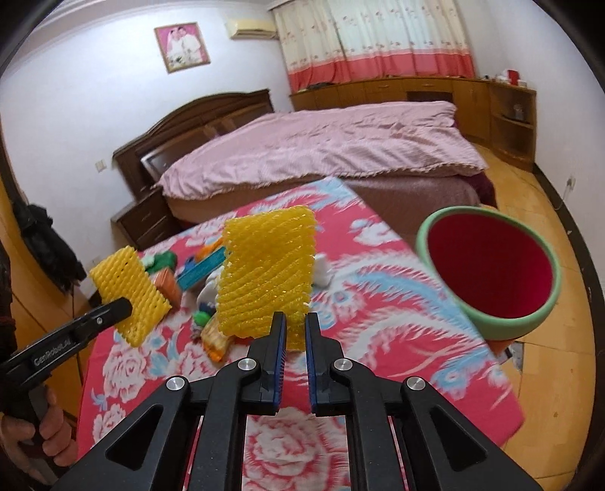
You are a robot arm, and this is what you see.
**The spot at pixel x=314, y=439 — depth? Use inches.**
It's 5.8 in away.

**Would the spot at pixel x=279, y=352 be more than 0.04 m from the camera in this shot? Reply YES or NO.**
YES.

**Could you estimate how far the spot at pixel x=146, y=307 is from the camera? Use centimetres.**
Around 17.4 cm.

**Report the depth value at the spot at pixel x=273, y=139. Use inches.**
Around 58.8 in.

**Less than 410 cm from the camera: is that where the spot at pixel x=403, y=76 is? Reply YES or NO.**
YES.

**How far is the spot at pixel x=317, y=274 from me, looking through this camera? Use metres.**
That's 0.268 m.

